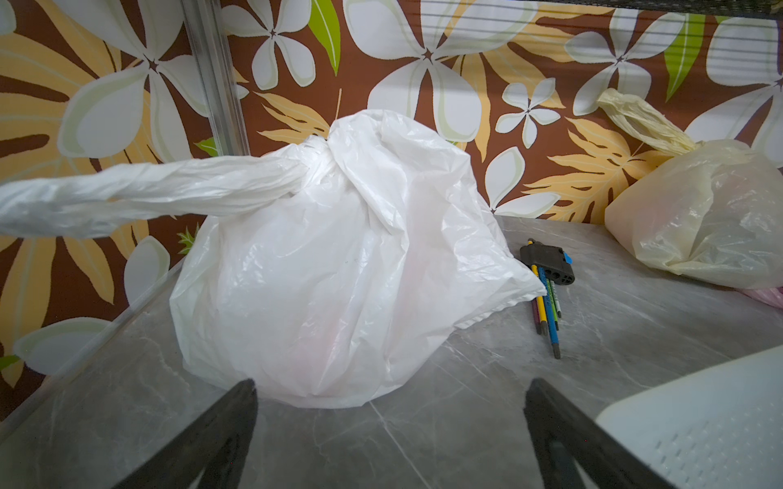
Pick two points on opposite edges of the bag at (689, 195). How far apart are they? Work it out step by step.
True size ≈ 17.6 cm
Edges: (669, 271), (704, 142)
Apparent size = √((704 − 669)² + (271 − 142)²) = 134 px
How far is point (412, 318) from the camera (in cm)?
19.8
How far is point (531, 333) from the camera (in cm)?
28.0
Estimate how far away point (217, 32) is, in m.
0.397
